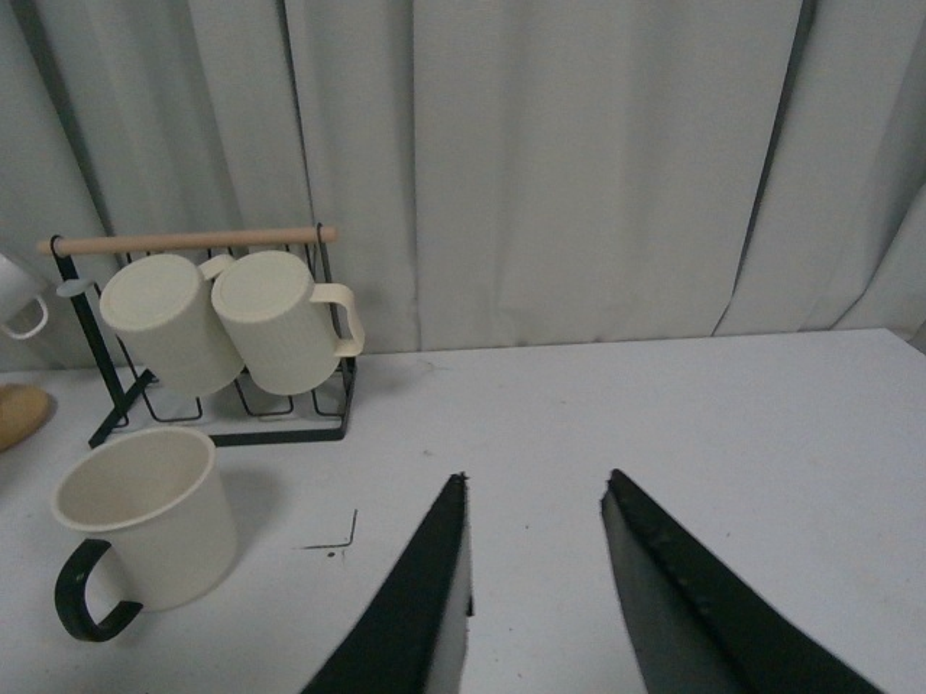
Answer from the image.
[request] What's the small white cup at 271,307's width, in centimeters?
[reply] Best guess: 8.8 cm.
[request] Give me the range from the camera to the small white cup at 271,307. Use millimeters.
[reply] About 419 mm.
